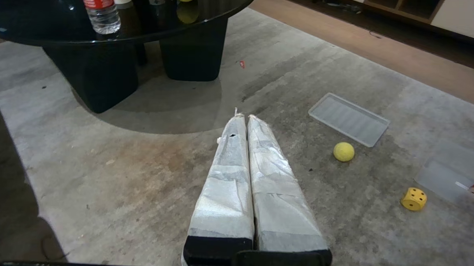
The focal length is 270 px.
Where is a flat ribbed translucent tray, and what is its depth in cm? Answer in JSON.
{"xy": [347, 119], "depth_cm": 106.1}
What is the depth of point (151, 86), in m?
1.206
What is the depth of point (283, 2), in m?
1.840
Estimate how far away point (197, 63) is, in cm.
116.0
